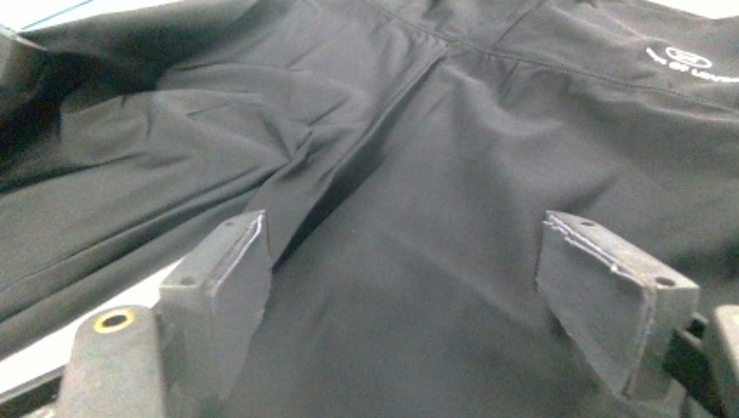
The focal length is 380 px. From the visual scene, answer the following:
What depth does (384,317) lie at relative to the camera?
0.14m

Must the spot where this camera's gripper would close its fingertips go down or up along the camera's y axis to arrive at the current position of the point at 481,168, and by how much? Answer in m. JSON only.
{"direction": "up", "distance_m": 0.028}

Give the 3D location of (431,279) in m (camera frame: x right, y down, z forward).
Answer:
(0.025, 0.027, 0.148)

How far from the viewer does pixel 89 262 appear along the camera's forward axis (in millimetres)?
162

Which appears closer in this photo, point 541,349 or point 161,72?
point 541,349

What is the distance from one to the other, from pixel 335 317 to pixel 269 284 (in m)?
0.05

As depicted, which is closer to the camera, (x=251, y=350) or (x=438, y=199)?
(x=251, y=350)

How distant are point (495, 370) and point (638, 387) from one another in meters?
0.06

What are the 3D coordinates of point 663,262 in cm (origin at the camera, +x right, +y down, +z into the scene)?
(11.5, 2.0, 14.6)

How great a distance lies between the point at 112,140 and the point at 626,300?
24.2 centimetres

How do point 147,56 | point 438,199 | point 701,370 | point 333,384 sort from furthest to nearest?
1. point 147,56
2. point 438,199
3. point 333,384
4. point 701,370

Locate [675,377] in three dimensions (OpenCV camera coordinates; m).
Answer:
(0.054, 0.029, 0.065)

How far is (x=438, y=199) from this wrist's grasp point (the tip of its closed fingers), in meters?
0.07

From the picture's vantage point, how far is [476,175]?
0.18 m

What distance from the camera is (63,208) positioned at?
0.18 m

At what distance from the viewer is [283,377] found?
0.13 metres

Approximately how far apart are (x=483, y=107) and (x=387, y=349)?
14.1 cm

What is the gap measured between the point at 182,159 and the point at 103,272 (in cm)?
6.7

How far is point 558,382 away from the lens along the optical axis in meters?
0.12

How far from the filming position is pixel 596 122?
196 millimetres

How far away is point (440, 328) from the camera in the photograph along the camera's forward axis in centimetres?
13.7

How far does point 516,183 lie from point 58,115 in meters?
0.26

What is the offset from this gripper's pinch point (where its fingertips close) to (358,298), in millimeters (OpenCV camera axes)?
(-13, 26, 33)

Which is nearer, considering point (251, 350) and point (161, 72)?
point (251, 350)

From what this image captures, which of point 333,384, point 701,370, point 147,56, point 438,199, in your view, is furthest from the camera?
point 147,56

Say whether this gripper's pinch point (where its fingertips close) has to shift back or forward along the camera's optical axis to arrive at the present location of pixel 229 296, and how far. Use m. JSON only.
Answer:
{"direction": "back", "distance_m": 0.039}

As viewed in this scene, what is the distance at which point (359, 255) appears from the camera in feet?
0.51
